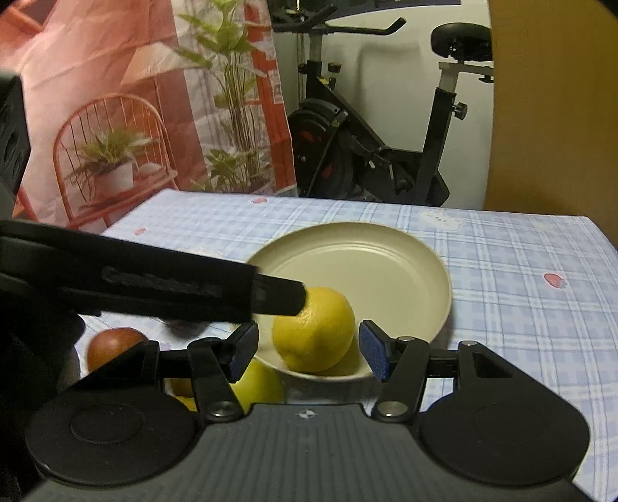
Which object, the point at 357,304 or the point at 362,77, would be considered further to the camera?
the point at 362,77

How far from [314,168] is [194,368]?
1279mm

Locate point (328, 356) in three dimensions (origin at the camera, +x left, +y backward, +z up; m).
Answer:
(-0.015, -0.179, -0.066)

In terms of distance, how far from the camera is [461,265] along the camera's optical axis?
0.908ft

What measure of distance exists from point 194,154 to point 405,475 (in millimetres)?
1081

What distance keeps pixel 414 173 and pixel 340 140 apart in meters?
0.34

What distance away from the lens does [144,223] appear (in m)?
0.49

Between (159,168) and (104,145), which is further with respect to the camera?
(159,168)

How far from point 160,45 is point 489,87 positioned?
46.51 inches

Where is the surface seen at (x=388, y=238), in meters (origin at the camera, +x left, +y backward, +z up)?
(-0.089, -0.299, 0.017)

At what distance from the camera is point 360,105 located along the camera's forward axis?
1.26 metres

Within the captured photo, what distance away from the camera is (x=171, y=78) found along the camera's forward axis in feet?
2.53

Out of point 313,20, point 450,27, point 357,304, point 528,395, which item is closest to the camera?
point 528,395

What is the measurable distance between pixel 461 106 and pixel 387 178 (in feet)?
1.28

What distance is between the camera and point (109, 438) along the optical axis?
1.51 inches

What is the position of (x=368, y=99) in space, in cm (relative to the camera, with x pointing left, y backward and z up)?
(-30.2, -121.9, 73.9)

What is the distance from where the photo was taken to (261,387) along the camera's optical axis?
162mm

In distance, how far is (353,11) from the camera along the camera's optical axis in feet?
3.40

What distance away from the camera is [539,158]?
1.152 feet

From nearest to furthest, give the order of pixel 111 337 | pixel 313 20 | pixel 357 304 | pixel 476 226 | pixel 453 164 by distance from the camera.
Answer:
pixel 111 337, pixel 357 304, pixel 476 226, pixel 313 20, pixel 453 164

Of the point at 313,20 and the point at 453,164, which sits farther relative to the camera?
the point at 453,164

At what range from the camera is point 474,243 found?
305 millimetres
